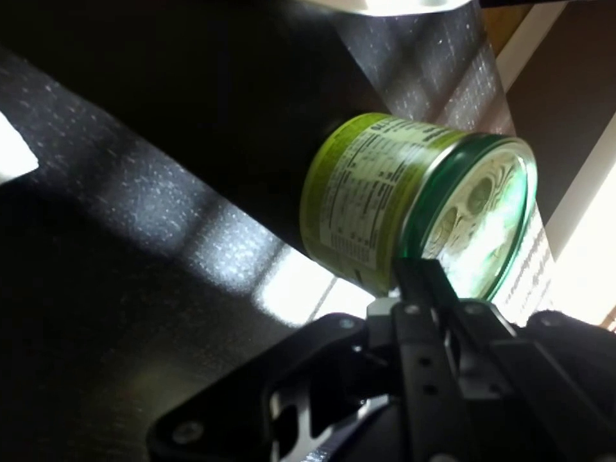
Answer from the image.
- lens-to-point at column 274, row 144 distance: 7.8 inches.
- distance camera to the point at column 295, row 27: 7.3 inches.
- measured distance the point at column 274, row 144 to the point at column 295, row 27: 1.8 inches.
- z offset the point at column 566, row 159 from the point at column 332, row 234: 41.1 inches.
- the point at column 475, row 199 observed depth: 7.3 inches.
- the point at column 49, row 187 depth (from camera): 5.9 inches.
